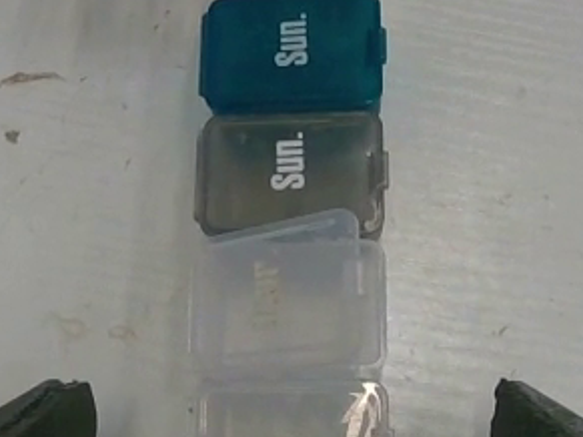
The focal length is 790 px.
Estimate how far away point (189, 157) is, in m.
0.192
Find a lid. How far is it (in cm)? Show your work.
Pixel: (275, 167)
Edges: (197, 172), (386, 174)
Size in the image = √((386 - 197)² + (174 - 172)²) = 189 px
Actual size ≈ 4.0 cm
Distance = focal length · actual size / size in the image = 790 · 4.0 / 189 = 16.7 cm
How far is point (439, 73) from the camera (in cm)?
19.0
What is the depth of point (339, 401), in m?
0.171
